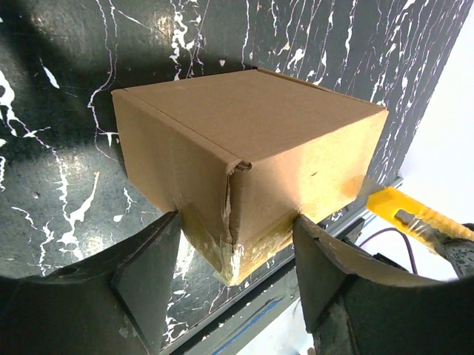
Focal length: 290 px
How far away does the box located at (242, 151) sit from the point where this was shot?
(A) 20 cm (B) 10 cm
(B)
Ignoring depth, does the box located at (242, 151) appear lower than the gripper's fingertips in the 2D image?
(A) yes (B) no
(B)
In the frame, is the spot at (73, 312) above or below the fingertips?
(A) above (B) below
(B)
